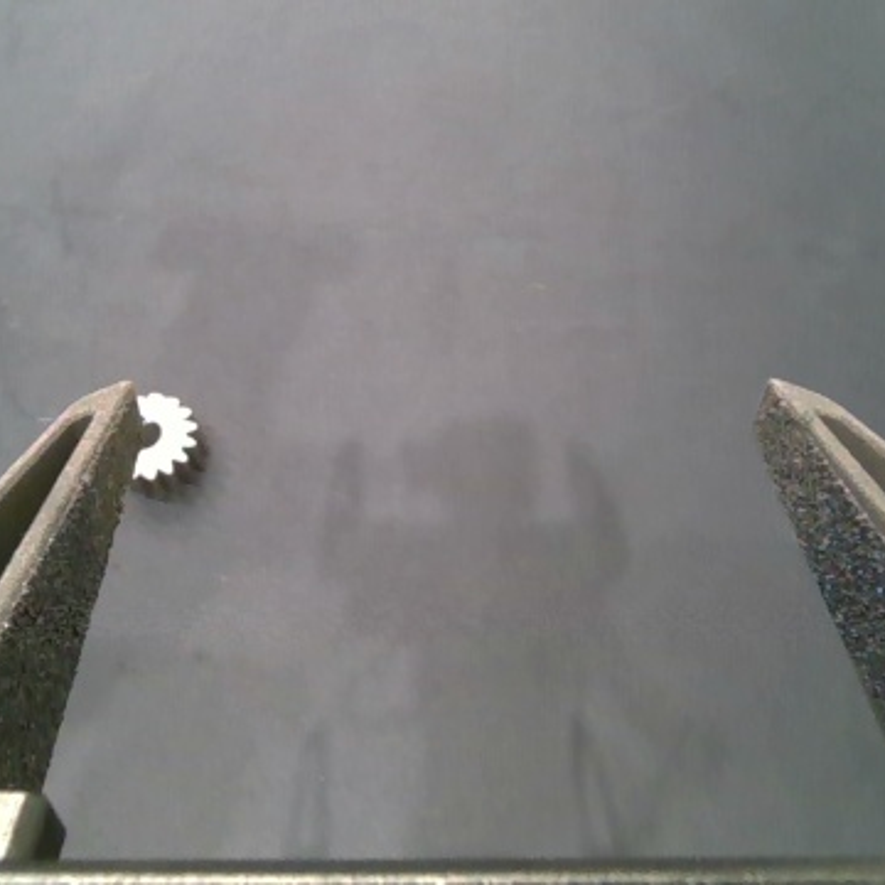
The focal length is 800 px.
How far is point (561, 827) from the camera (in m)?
0.303
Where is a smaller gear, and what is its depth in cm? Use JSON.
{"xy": [170, 458], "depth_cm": 35.1}
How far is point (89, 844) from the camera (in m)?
0.310
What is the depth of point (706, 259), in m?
0.411
